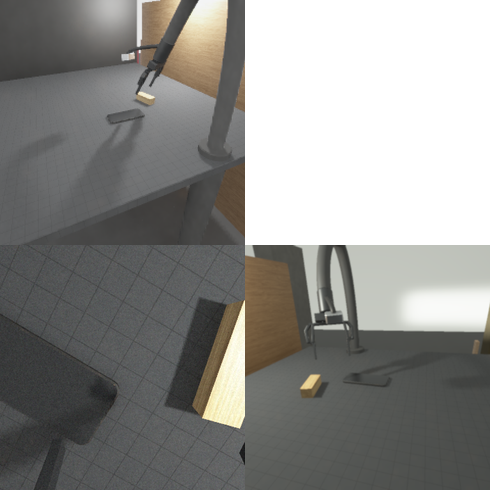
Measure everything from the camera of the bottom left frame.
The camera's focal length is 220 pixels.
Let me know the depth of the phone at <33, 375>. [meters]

That's 0.200 m.

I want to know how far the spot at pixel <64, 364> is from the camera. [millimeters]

Maybe 198 mm.

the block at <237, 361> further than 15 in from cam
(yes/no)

No.

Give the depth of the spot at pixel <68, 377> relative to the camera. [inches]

Roughly 7.9 in from the viewpoint.

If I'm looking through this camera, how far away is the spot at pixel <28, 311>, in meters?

Around 0.199 m.

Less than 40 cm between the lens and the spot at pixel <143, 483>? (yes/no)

Yes.

